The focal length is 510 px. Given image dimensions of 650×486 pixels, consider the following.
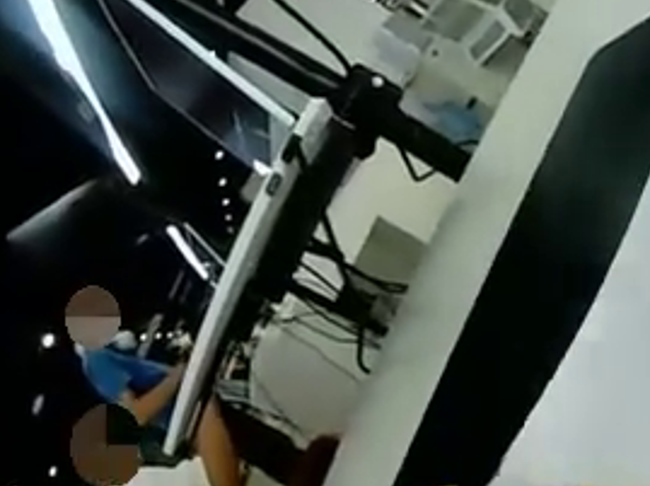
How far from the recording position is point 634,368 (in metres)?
0.112

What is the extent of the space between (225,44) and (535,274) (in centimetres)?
41.9

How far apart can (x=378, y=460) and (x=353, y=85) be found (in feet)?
1.130

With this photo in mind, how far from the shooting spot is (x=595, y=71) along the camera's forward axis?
0.257 metres

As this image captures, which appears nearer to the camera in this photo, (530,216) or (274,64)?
(530,216)

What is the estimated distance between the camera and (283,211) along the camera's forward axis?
0.361 m

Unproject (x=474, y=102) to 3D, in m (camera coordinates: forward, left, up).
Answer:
(3.675, -1.089, 1.079)

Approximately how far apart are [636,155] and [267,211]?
231 millimetres

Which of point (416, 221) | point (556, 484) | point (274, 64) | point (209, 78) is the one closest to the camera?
point (556, 484)

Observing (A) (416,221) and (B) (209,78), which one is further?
(A) (416,221)

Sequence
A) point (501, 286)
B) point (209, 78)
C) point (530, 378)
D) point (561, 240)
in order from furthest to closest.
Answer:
point (209, 78) > point (501, 286) > point (561, 240) > point (530, 378)

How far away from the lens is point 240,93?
351 mm

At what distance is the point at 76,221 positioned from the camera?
60.92 inches

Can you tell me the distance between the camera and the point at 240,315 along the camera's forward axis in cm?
37.1

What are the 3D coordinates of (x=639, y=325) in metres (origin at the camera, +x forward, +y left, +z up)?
(0.119, -0.084, -0.023)

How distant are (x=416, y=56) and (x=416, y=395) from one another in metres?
3.577

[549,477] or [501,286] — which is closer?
[549,477]

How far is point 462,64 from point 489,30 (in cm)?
40.0

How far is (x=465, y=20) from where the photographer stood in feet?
9.420

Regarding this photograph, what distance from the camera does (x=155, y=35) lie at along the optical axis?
0.369 metres

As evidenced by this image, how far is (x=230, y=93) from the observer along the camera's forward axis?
370 mm

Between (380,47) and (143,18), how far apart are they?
3636mm

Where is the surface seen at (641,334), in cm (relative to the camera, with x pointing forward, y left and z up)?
(11.6, -8.3, -2.5)
